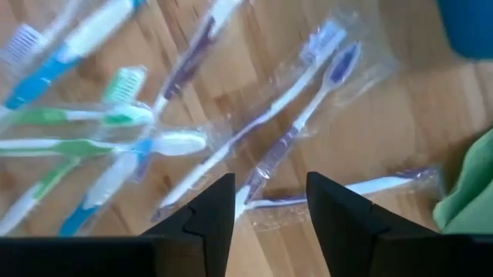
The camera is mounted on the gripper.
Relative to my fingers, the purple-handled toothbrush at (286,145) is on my right.
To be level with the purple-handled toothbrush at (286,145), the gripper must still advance 5.7 cm.
